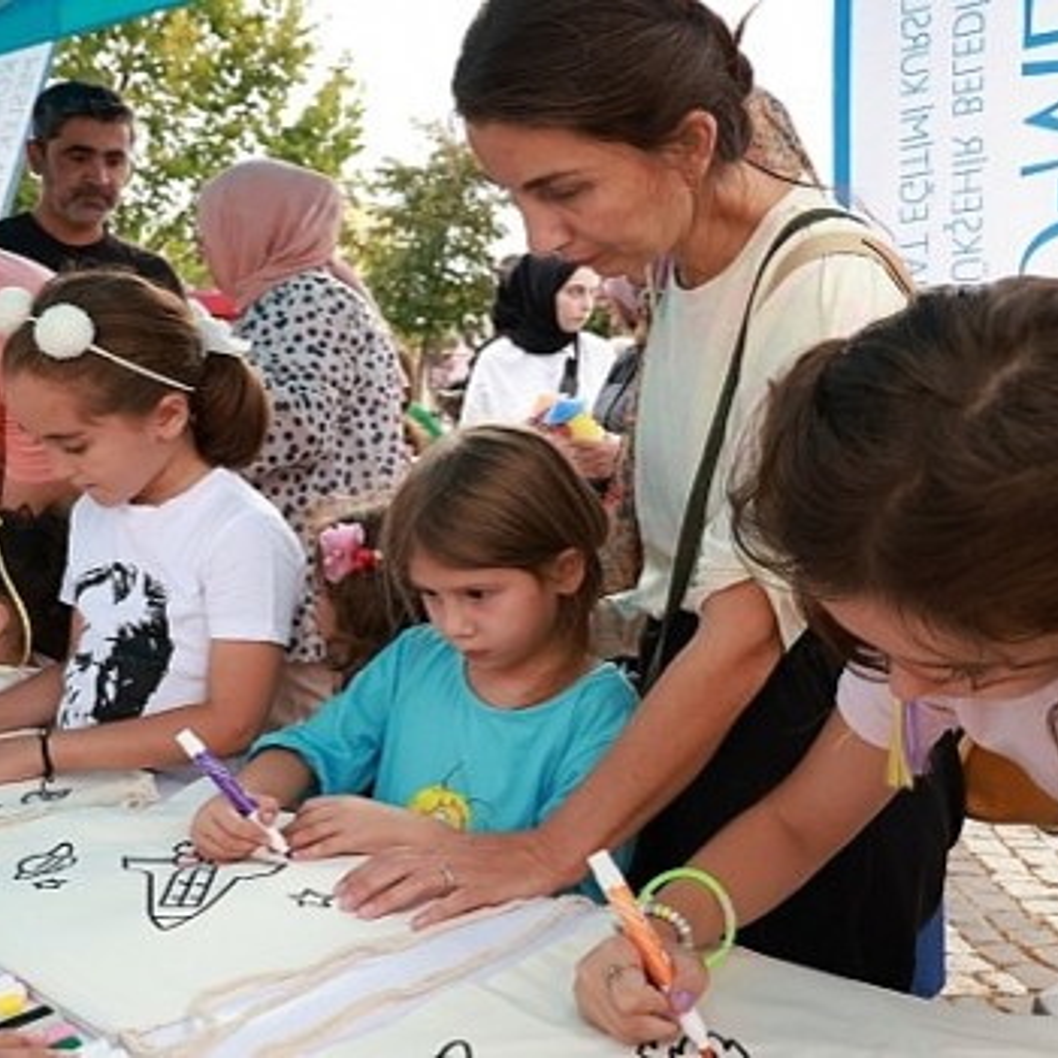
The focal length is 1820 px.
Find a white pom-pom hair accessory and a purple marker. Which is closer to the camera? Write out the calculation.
White pom-pom hair accessory: pixel (61, 334), depth: about 138.9 cm
Purple marker: pixel (228, 787), depth: about 115.9 cm
Compare the depths: 115.9 < 138.9
Closer to the camera: purple marker
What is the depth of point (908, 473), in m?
0.819
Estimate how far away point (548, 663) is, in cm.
128.1
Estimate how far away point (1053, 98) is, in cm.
178.2
